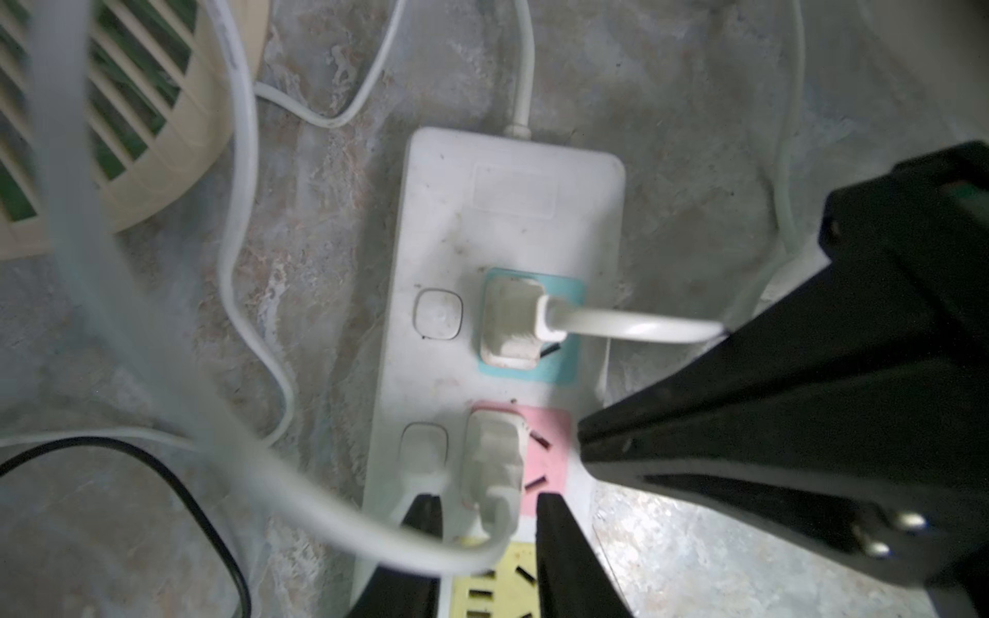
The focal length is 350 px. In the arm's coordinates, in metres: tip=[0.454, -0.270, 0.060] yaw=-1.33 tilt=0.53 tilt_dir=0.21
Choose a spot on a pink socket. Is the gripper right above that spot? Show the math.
Pink socket: pixel (550, 460)
Spot straight below the gripper: (489, 508)
Error right in the picture ~ 0.021 m
Error up in the picture ~ 0.006 m
Picture right, in the arm's axes = (cos(yaw), sin(yaw)) = (cos(-1.33), sin(-1.33)) = (0.238, -0.971)
Picture up, in the arm's axes = (-sin(yaw), cos(yaw)) = (0.971, 0.238)
Move = error right * picture right + error up * picture up = 0.021 * (0.238, -0.971) + 0.006 * (0.971, 0.238) = (0.011, -0.019) m
Target = tip + move = (0.454, -0.270) + (0.011, -0.019) = (0.465, -0.289) m
Length of the move = sqrt(0.011**2 + (-0.019)**2) = 0.022 m
Lined up (within 0.02 m)? 0.022 >= 0.02, so no
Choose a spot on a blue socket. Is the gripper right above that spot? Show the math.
Blue socket: pixel (569, 361)
Spot straight below the gripper: (489, 508)
Error right in the picture ~ 0.027 m
Error up in the picture ~ 0.036 m
Picture right, in the arm's axes = (cos(yaw), sin(yaw)) = (cos(-1.33), sin(-1.33)) = (0.238, -0.971)
Picture up, in the arm's axes = (-sin(yaw), cos(yaw)) = (0.971, 0.238)
Move = error right * picture right + error up * picture up = 0.027 * (0.238, -0.971) + 0.036 * (0.971, 0.238) = (0.041, -0.018) m
Target = tip + move = (0.454, -0.270) + (0.041, -0.018) = (0.495, -0.288) m
Length of the move = sqrt(0.041**2 + (-0.018)**2) = 0.045 m
Lined up (within 0.02 m)? 0.045 >= 0.02, so no
